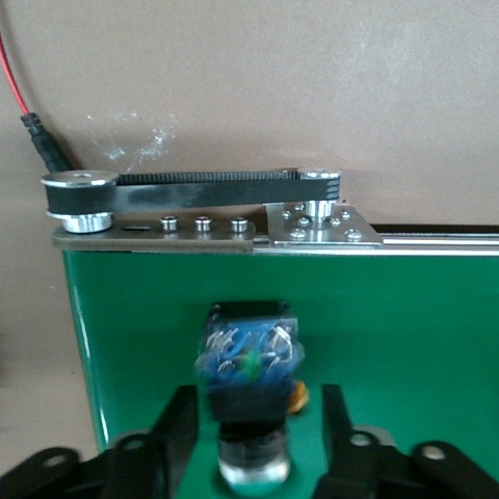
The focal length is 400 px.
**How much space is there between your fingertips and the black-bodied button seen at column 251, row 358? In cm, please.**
about 2.1 cm

